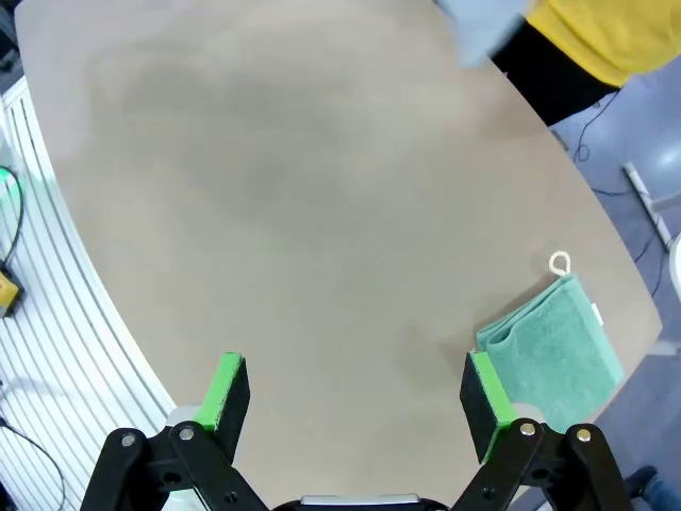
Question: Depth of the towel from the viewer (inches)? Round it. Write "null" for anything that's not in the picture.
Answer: 16

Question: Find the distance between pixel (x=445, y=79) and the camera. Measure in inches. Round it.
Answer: 19

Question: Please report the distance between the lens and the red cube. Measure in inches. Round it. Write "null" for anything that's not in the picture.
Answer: null

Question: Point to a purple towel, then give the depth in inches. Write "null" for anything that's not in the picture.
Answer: null

